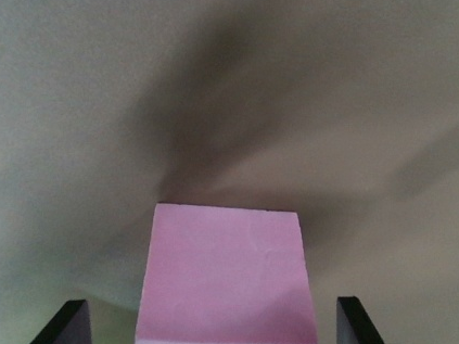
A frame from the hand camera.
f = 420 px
the pink block near x=224, y=317 camera range ... 5.6 in
